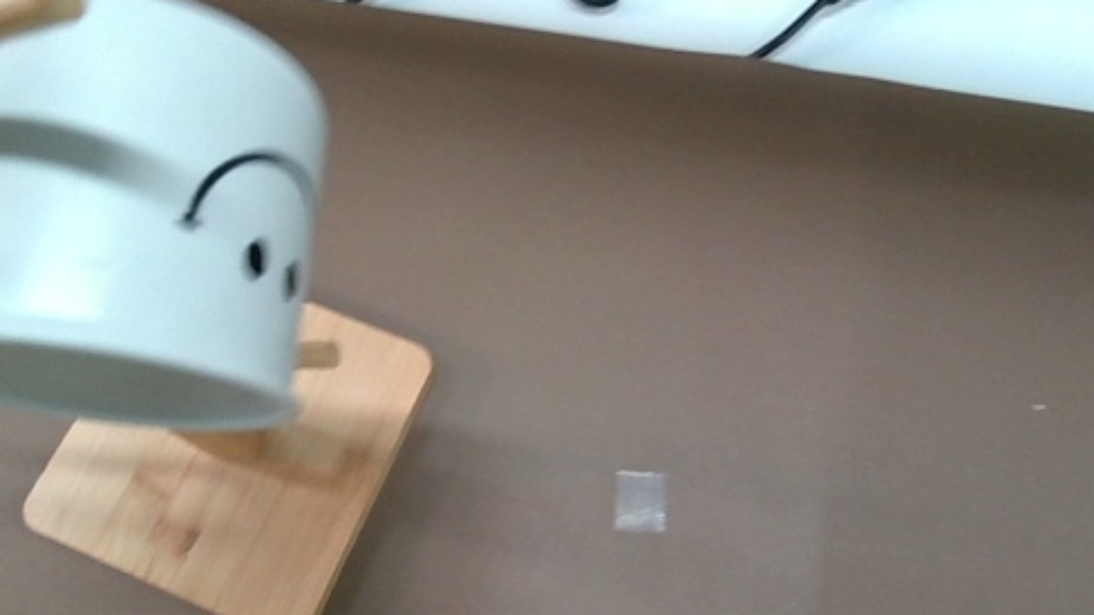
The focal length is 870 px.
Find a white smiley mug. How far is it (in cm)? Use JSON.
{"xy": [106, 233], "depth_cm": 17.3}
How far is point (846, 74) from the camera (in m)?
0.54
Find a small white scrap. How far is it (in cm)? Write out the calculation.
Pixel: (638, 490)
Endpoints: (639, 472), (639, 531)
Apparent size = 531 − 472 = 59 px
Actual size ≈ 2.9 cm
Depth = focal length × actual size / apparent size = 870 × 2.9 / 59 = 42.8 cm
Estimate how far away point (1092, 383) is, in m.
0.46
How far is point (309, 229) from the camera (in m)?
0.22
